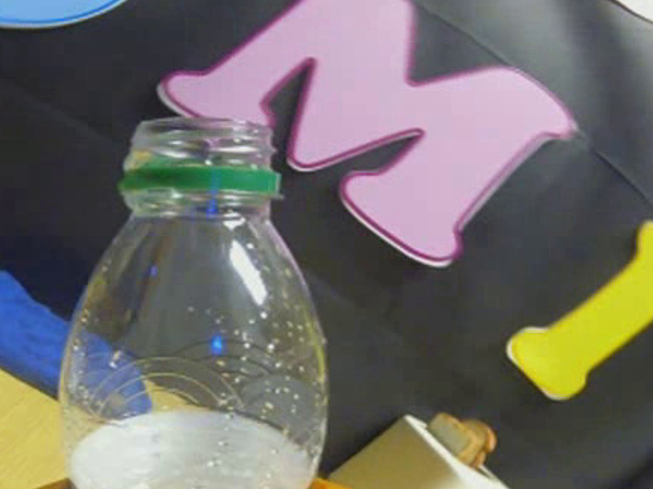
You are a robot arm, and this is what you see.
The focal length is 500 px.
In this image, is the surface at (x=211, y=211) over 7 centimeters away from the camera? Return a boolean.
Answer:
true
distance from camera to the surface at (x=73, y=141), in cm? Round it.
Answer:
48
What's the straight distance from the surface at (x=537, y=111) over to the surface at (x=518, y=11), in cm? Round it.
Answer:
16
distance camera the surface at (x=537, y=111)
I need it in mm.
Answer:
585
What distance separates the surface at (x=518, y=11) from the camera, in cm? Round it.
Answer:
55
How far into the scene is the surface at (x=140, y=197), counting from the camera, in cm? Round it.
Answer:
10
